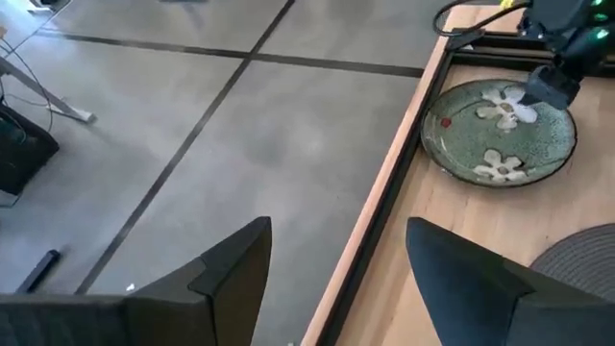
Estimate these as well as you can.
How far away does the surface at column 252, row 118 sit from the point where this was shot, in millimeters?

About 1863 millimeters

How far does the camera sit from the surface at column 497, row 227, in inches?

About 17.0 inches

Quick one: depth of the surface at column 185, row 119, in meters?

About 2.061 meters

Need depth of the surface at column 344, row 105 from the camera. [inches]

About 66.6 inches

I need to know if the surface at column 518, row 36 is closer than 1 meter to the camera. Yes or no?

Yes

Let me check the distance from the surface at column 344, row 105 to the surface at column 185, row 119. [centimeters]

About 107.6 centimeters

